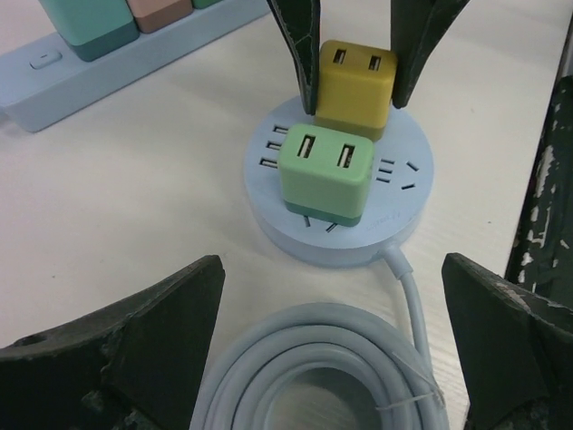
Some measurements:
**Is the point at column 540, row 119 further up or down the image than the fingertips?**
up

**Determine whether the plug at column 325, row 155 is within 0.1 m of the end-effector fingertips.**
yes

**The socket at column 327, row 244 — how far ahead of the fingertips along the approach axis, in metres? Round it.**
approximately 0.03 m

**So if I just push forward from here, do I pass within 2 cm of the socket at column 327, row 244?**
no

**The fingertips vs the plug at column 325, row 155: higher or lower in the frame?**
lower

